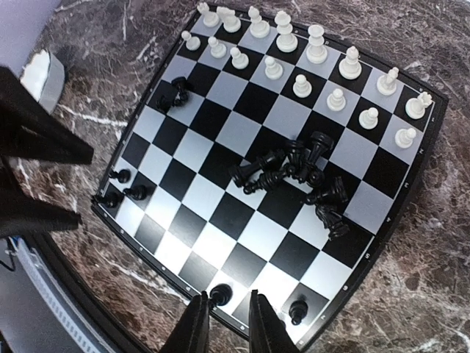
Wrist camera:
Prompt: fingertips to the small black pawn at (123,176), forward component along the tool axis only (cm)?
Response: The small black pawn at (123,176): 16.3cm.

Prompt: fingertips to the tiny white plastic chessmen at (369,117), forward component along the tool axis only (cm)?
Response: The tiny white plastic chessmen at (369,117): 10.7cm.

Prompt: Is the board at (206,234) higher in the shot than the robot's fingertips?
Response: Yes.

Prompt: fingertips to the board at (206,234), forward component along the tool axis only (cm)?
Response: The board at (206,234): 11.4cm.

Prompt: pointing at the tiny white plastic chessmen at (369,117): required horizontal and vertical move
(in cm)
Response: Approximately 10.6cm right and 5.6cm up.

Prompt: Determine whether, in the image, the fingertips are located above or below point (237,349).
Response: The fingertips appear above point (237,349) in the image.

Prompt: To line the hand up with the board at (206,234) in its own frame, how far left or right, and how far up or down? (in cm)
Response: Go 2.0cm left and 5.4cm down.

